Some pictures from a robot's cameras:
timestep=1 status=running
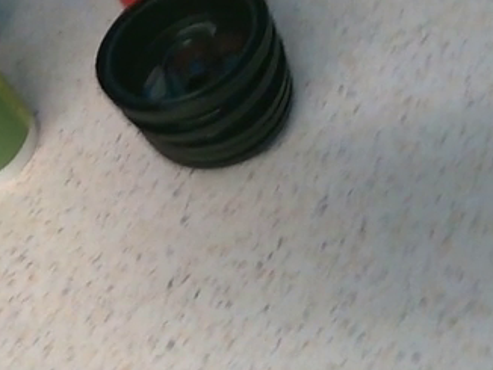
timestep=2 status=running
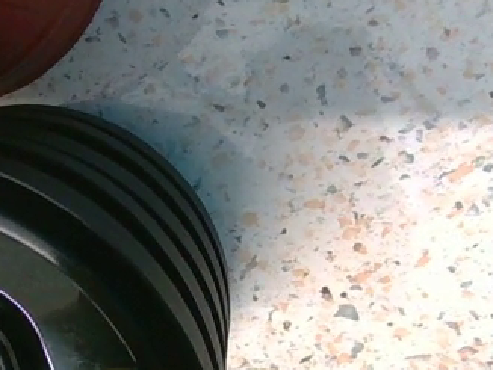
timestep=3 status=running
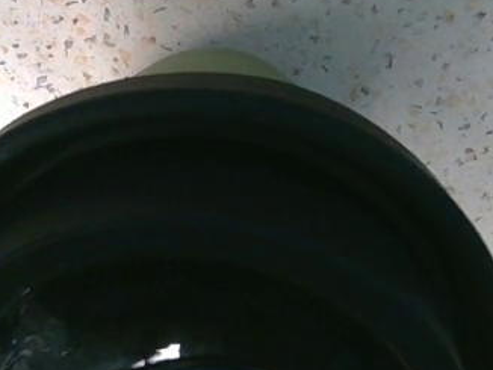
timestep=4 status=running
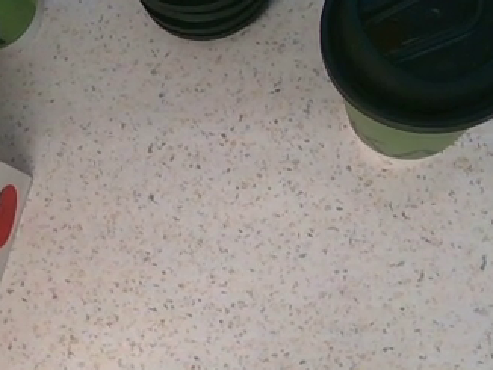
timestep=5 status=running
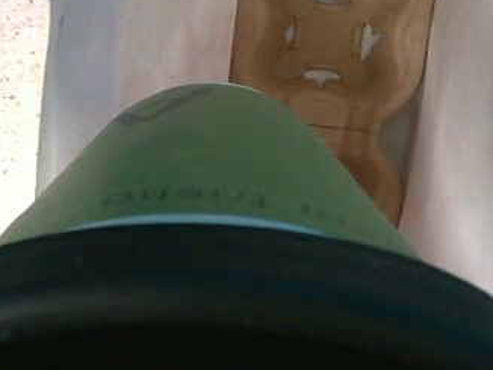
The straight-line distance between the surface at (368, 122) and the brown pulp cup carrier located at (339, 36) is 5.3 centimeters.
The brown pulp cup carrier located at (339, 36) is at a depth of 35.0 centimeters.
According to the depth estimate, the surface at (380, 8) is 33.9 centimeters from the camera.
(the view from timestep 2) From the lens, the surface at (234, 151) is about 14.4 centimeters away.
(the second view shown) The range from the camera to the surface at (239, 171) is 14.5 centimeters.
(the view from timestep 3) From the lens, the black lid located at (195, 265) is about 6.5 centimeters away.
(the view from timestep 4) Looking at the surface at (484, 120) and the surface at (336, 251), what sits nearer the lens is the surface at (484, 120).
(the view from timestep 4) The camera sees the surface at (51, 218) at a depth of 37.4 centimeters.
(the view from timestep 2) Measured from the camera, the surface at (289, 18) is 13.8 centimeters away.
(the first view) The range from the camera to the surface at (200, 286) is 30.3 centimeters.
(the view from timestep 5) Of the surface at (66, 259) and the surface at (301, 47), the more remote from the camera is the surface at (301, 47).
